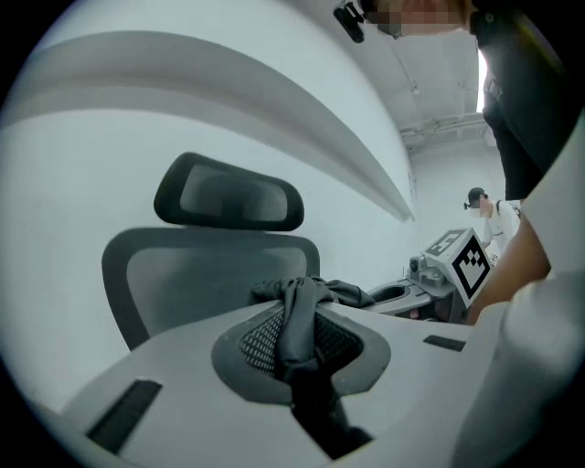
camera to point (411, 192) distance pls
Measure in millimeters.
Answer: 1861
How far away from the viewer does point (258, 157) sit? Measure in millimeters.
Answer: 389
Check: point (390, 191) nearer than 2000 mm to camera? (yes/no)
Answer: yes
